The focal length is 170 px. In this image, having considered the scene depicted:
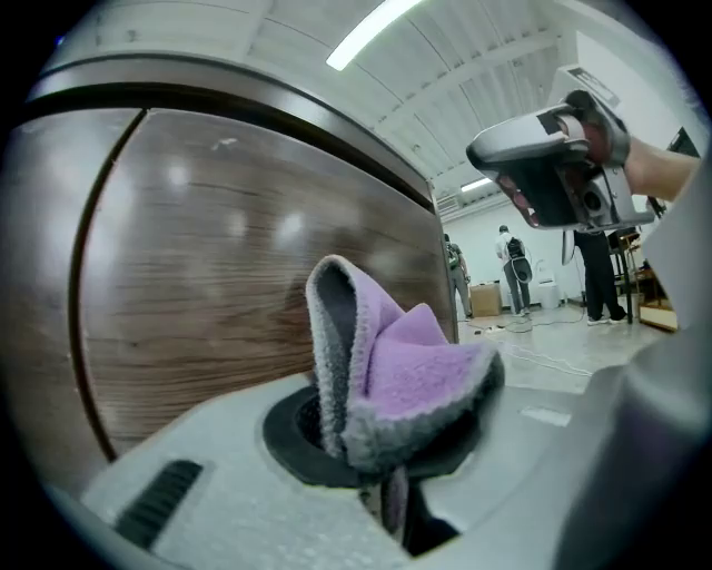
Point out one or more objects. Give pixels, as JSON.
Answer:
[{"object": "door", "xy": [224, 279]}, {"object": "cloth", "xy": [406, 362]}]

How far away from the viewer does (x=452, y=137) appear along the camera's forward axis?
203.9 cm

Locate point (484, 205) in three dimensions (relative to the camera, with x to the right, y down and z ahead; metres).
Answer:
(3.065, -1.898, 3.467)

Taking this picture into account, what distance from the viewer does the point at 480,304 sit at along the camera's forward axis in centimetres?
328.5

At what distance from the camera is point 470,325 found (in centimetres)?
243.6

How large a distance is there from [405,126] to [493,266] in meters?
3.567

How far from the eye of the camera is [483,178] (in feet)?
8.268

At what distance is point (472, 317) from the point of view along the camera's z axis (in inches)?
125.34

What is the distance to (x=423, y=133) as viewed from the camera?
2016 millimetres

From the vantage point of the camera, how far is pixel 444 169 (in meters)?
2.831

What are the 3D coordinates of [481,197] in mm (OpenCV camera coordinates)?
(3222, -2263, 3729)

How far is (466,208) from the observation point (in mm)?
3756
